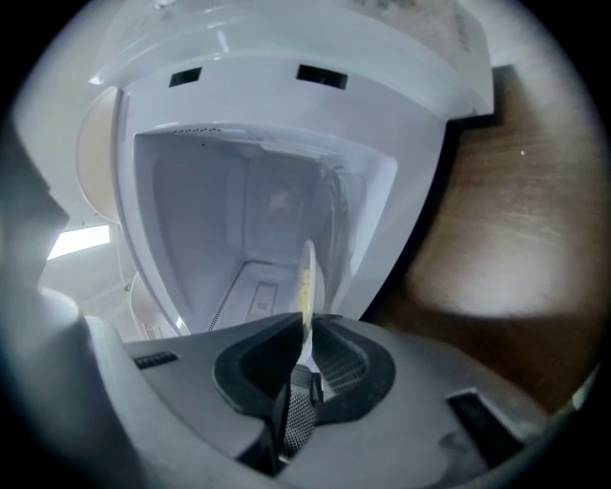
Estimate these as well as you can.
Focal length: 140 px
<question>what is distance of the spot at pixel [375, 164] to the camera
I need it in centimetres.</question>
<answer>8.2 centimetres or so.</answer>
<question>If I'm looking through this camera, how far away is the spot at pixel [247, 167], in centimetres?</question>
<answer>26.6 centimetres from the camera.</answer>
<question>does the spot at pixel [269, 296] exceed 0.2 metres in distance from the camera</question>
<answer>yes</answer>
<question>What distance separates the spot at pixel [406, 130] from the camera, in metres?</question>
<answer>The camera is 0.057 metres from the spot at pixel [406, 130].</answer>
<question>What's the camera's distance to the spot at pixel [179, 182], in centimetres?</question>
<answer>The depth is 10.9 centimetres.</answer>
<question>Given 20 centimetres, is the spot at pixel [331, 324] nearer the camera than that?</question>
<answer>yes</answer>
